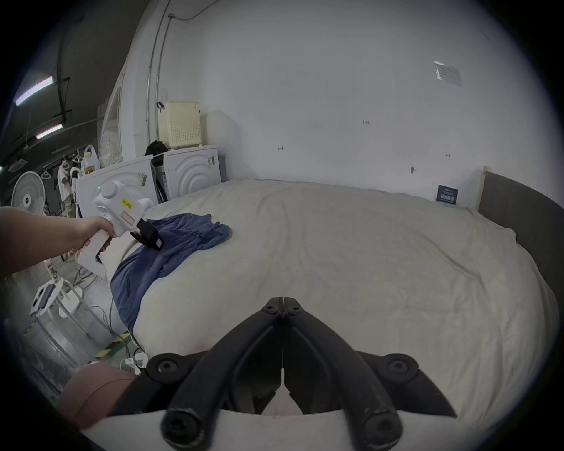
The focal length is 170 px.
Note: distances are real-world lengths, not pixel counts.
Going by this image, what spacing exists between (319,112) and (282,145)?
1.272ft

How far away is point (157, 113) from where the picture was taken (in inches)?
52.25

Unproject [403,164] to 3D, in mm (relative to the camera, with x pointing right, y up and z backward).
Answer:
(797, 405, -862)

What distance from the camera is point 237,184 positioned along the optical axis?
1151 mm

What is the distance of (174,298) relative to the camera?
0.27m

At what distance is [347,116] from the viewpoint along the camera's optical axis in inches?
35.73

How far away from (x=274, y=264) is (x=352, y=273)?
0.561 ft

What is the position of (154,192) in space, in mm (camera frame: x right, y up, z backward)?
(-883, 230, -920)

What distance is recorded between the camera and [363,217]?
1.836 ft

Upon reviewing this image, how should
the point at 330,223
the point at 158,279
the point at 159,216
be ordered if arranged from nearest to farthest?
the point at 158,279 < the point at 330,223 < the point at 159,216

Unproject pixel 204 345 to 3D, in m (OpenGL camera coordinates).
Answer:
(-0.118, -0.181, -0.192)

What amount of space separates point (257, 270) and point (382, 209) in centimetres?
58.8

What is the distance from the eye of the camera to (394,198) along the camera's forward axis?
80.7 cm

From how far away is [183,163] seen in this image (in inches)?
42.36

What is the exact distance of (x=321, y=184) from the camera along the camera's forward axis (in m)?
1.09

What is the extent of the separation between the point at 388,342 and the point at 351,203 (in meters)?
0.61

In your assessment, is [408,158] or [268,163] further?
[268,163]

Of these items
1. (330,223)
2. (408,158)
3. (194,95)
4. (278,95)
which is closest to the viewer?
(330,223)

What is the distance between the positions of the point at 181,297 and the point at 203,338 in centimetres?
10.6

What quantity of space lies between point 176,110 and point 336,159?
1.44m

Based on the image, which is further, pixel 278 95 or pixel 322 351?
pixel 278 95

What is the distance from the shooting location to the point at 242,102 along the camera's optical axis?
1190mm

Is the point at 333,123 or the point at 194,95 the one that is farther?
the point at 194,95
